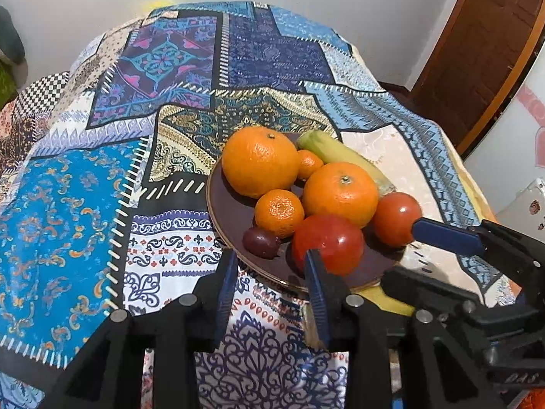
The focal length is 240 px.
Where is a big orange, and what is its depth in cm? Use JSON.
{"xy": [341, 189], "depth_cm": 17.5}
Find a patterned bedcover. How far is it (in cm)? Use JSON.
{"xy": [89, 206], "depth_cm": 17.5}
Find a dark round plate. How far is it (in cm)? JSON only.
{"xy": [232, 212], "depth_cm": 19.0}
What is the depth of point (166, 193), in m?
0.197
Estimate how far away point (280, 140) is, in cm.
19.7
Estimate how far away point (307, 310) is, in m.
0.154
